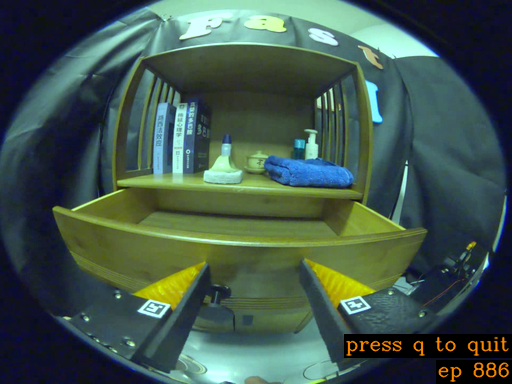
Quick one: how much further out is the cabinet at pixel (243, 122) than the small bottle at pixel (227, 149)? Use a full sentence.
With the small bottle at pixel (227, 149) set to zero depth, the cabinet at pixel (243, 122) sits at 86 millimeters.

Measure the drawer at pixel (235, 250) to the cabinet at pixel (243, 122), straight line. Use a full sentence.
Measured in 3D, the distance from the drawer at pixel (235, 250) to the cabinet at pixel (243, 122) is 596 millimeters.

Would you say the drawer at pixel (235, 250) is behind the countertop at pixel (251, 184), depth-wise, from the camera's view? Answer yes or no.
No.

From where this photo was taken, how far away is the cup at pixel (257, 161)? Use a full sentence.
As far as I can tell, the cup at pixel (257, 161) is 523 millimeters from the camera.

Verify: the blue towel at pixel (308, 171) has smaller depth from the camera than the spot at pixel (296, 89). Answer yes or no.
Yes.

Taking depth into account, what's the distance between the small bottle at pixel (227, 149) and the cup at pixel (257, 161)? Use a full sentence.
Measured in 3D, the distance from the small bottle at pixel (227, 149) to the cup at pixel (257, 161) is 107 millimeters.

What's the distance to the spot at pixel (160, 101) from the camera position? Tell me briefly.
The depth of the spot at pixel (160, 101) is 432 millimeters.

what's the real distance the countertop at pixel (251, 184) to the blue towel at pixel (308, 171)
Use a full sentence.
Taking depth into account, the countertop at pixel (251, 184) and the blue towel at pixel (308, 171) are 115 millimeters apart.

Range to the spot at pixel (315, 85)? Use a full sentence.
The spot at pixel (315, 85) has a depth from the camera of 468 millimeters.

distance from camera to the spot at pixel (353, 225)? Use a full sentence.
The distance from the camera to the spot at pixel (353, 225) is 308 millimeters.

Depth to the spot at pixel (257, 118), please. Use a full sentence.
The distance between the lens and the spot at pixel (257, 118) is 612 millimeters.

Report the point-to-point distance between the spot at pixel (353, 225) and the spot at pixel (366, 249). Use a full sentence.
A straight line from the spot at pixel (353, 225) to the spot at pixel (366, 249) would be 178 millimeters long.

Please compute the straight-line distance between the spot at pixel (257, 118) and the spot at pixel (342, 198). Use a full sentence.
Measured in 3D, the distance from the spot at pixel (257, 118) to the spot at pixel (342, 198) is 474 millimeters.

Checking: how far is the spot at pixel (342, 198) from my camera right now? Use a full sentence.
The picture puts the spot at pixel (342, 198) at a depth of 320 millimeters.

